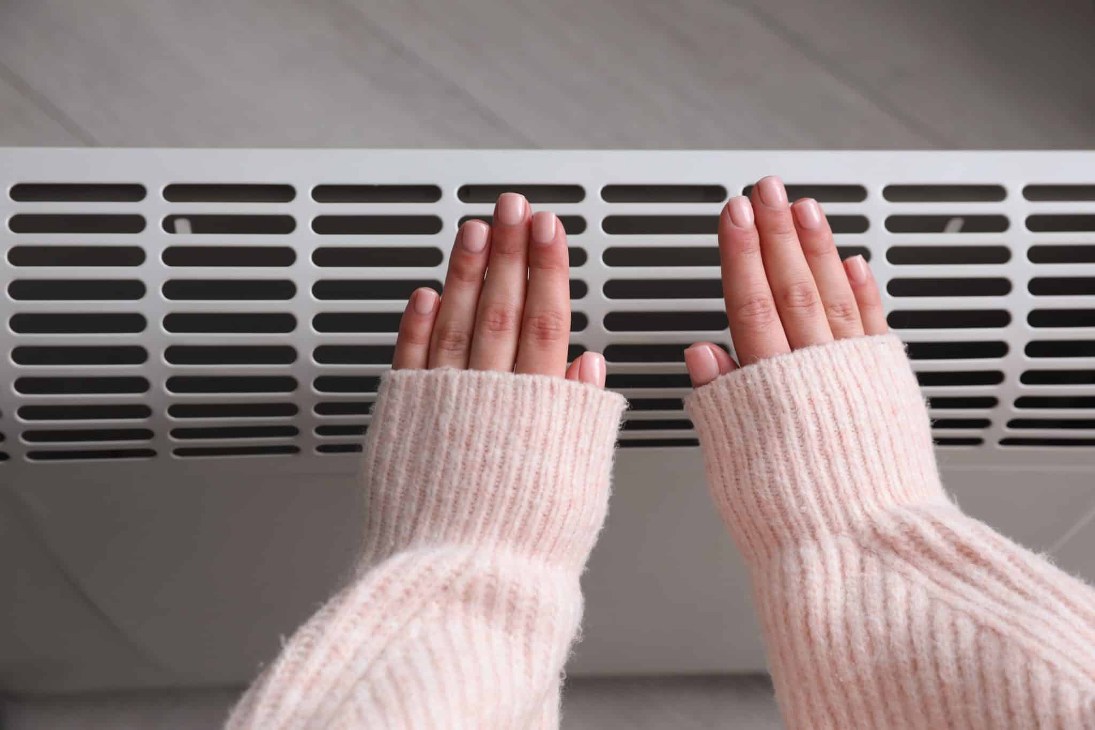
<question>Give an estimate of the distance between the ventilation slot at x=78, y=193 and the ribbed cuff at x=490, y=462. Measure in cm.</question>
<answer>20.4 cm</answer>
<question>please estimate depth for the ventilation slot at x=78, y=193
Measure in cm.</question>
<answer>47.2 cm</answer>
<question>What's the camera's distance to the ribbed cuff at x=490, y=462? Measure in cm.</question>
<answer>47.5 cm</answer>
